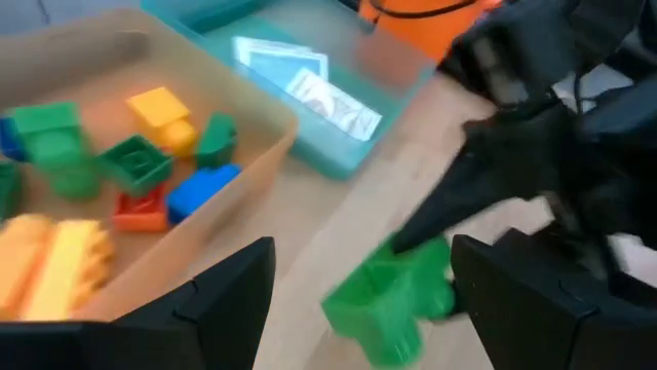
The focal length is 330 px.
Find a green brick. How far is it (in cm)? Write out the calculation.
Position in the image: (218, 143)
Edge pixels: (201, 137), (234, 148)
Apparent size = sqrt((234 - 201)**2 + (148 - 137)**2) = 35 px
Physical size ~ 2.6 cm
Distance = focal length * physical size / apparent size = 330 * 2.6 / 35 = 24.5 cm
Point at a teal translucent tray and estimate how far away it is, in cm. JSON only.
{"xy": [380, 70], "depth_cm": 40.6}
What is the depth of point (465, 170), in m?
0.161
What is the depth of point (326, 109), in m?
0.316
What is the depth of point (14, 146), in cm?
22.2
